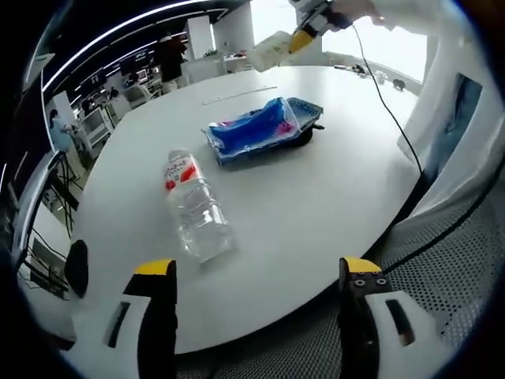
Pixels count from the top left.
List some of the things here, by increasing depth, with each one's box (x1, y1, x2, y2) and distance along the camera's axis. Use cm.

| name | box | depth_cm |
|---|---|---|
| clear plastic bottle | [165, 150, 234, 263] | 14.3 |
| blue snack bag | [204, 98, 301, 164] | 25.6 |

